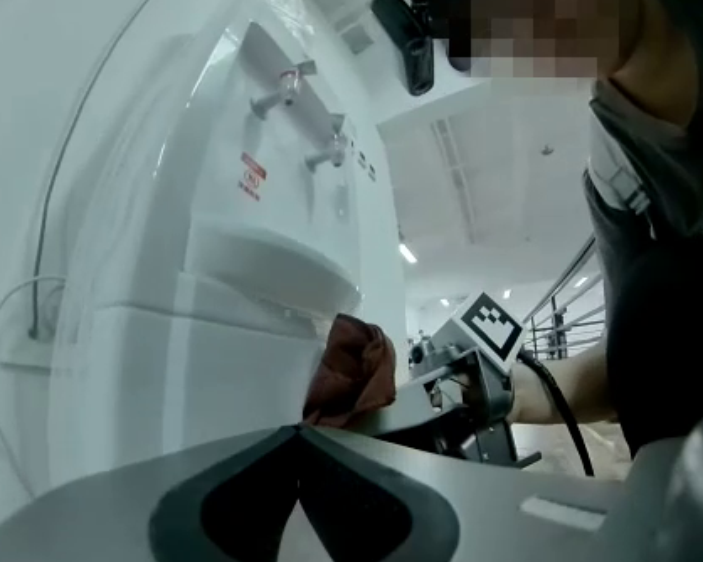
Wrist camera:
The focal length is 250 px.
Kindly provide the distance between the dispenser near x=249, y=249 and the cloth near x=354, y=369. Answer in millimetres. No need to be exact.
105 mm
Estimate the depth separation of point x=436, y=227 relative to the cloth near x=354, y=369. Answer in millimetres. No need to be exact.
5690 mm
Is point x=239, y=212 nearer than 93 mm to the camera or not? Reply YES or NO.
NO
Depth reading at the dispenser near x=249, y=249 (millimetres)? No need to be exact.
145 mm
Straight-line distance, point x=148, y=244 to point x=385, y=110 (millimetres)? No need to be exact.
2349 mm
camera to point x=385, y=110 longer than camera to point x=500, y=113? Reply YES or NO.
NO
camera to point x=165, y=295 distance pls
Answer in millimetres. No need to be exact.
104 mm
